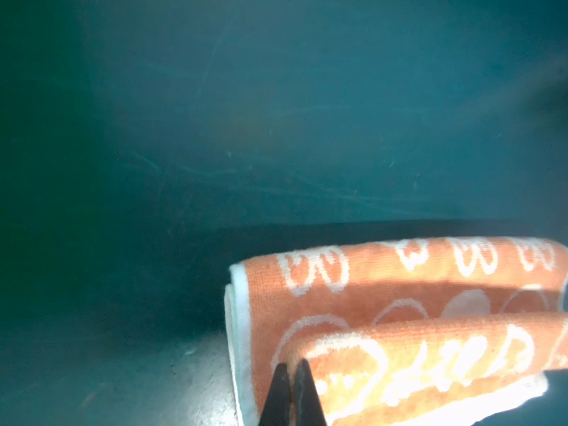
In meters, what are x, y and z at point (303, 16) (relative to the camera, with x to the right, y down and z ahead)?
(0.012, -0.109, 0.148)

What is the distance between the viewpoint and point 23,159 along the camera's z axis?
0.106m

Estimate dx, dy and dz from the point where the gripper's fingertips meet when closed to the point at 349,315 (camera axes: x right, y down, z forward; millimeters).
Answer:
(29, -9, 21)

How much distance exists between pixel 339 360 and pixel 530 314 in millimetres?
123

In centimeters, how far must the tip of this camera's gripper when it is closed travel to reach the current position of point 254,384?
1.9

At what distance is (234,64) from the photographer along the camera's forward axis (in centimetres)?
13.4

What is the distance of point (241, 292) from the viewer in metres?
0.097

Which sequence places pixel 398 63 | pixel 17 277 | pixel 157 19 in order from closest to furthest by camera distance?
pixel 17 277 < pixel 157 19 < pixel 398 63

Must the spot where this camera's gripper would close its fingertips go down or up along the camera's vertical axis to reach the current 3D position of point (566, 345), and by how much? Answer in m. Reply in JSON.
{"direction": "down", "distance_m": 0.020}

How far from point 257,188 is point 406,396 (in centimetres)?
12.4

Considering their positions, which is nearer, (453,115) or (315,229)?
(315,229)

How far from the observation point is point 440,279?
0.429 feet

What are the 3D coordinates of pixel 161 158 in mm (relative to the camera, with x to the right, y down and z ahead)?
(-60, -25, 121)

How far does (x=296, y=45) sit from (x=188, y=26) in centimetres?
5.9

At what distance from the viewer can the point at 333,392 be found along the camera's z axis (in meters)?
0.091

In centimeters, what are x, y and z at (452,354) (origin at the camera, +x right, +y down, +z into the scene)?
(8.1, 6.3, 10.8)

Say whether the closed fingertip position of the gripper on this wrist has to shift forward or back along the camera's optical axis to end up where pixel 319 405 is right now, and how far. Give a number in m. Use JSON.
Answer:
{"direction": "back", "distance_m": 0.023}

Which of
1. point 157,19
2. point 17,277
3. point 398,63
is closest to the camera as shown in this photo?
point 17,277

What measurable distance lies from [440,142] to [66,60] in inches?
8.70

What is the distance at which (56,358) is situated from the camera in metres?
0.104

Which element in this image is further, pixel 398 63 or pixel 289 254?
pixel 398 63

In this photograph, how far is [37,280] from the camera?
10.4 cm

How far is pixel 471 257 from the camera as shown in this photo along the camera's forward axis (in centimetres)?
13.3

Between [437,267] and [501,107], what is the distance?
0.158 meters

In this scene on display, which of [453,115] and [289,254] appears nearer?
[289,254]

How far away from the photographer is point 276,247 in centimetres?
13.4

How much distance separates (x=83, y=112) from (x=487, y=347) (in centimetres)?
22.1
